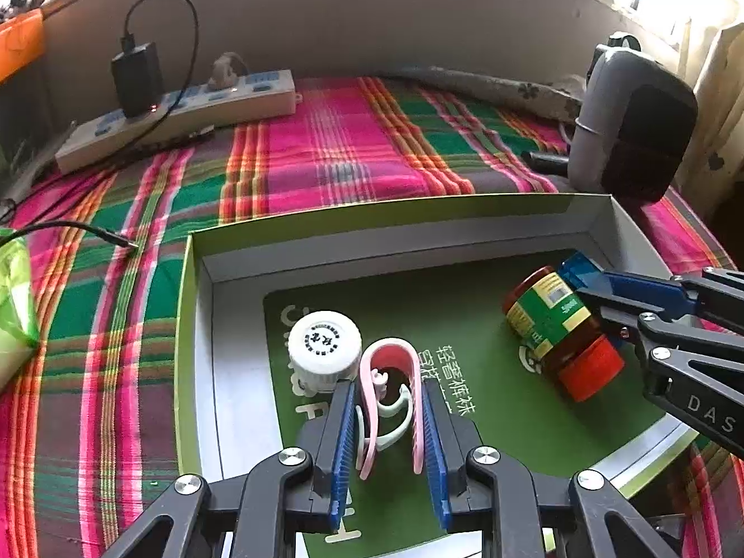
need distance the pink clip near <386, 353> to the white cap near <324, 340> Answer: Around 2.3 centimetres
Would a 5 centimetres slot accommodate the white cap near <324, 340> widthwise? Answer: Yes
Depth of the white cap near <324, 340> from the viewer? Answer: Around 12.2 centimetres
